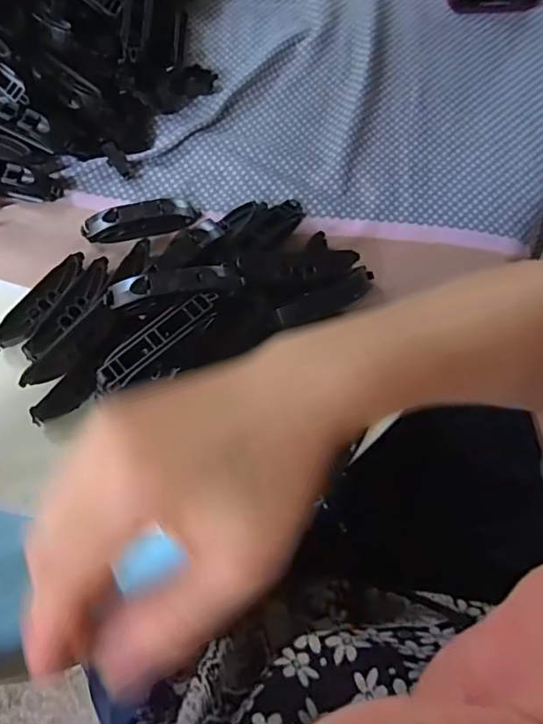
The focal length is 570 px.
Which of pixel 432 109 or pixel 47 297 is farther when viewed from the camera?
pixel 432 109

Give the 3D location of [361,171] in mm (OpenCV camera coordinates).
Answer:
(62, -137, 413)

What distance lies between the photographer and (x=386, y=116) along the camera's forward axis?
435mm

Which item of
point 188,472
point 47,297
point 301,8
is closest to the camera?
point 188,472

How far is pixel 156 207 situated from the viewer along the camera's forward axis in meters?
0.37

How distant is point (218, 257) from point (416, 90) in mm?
223

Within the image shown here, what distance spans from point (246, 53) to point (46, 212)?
21.2 centimetres

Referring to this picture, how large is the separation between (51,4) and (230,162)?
17.1 centimetres

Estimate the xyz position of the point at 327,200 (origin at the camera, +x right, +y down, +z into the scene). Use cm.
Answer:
(3.7, -11.4, 40.2)

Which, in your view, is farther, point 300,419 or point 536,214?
point 536,214

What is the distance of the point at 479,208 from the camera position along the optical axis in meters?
0.42

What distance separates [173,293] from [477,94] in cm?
30.1

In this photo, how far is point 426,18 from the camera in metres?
0.47

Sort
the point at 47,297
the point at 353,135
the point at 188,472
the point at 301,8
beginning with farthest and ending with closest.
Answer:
the point at 301,8 > the point at 353,135 > the point at 47,297 > the point at 188,472

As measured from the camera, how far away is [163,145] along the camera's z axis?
0.41 m

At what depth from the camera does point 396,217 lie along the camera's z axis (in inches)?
16.02

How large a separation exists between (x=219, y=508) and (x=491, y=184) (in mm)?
350

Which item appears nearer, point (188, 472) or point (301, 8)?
point (188, 472)

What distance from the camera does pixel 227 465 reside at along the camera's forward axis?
0.575 feet

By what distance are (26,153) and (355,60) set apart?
0.27 metres

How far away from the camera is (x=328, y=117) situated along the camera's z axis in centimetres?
42.7

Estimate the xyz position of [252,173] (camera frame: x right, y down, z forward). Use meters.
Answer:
(-0.015, -0.138, 0.407)

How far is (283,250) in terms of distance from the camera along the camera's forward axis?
368 mm
